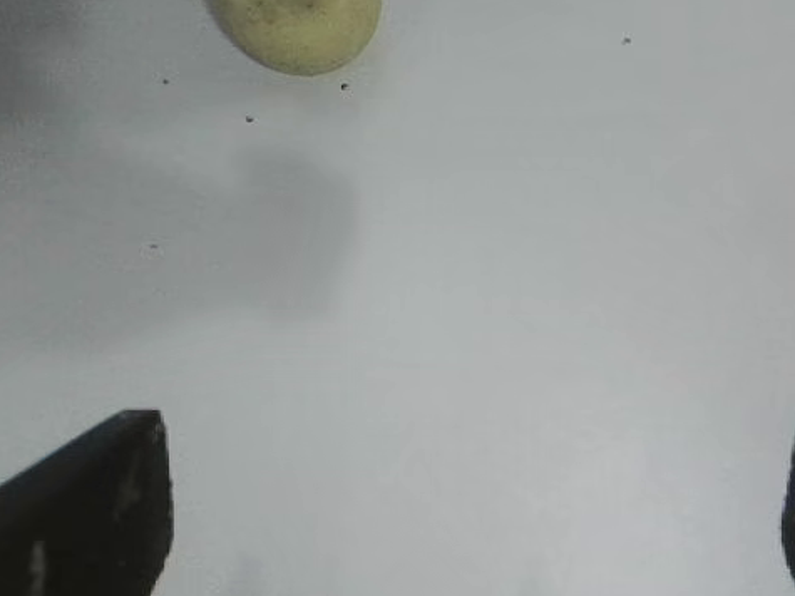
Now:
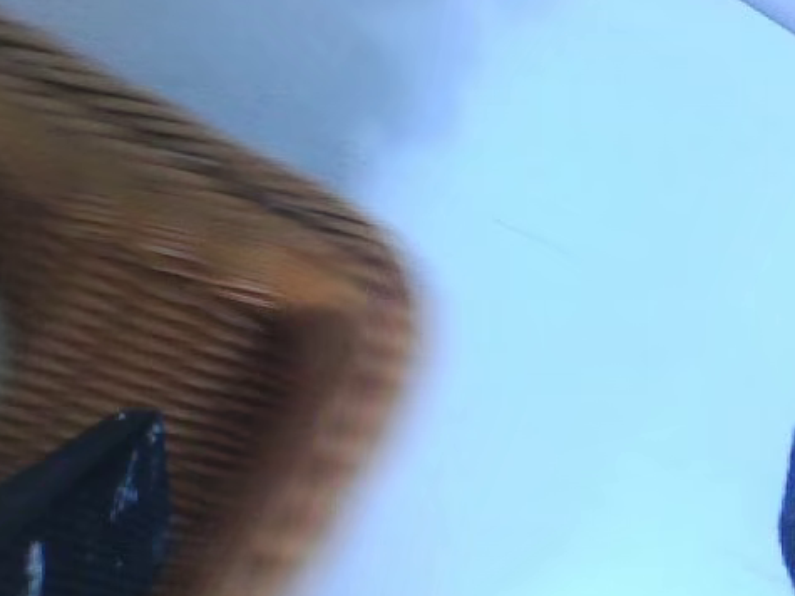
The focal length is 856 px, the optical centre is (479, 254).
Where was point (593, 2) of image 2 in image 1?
out of view
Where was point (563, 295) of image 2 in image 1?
out of view
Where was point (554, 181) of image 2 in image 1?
out of view
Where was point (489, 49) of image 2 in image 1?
out of view
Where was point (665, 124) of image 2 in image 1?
out of view
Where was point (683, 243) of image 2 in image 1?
out of view
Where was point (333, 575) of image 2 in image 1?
out of view
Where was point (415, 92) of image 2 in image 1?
out of view
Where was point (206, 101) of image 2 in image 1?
out of view
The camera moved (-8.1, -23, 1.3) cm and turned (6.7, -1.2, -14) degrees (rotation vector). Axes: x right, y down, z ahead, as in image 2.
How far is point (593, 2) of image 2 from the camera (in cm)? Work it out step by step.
In image 1: out of view, so can't triangulate
Estimated depth ≈ 29.9 cm
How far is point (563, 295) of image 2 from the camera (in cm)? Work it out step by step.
In image 1: out of view, so can't triangulate
Estimated depth ≈ 29.0 cm
